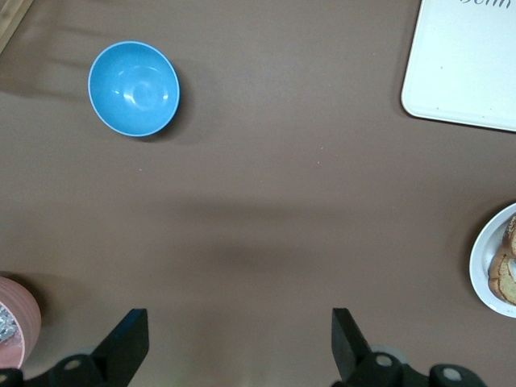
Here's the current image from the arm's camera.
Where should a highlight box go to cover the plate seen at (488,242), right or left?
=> Right.
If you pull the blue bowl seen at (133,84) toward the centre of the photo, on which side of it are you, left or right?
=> Right.
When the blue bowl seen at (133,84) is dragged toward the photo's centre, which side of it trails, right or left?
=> Left.
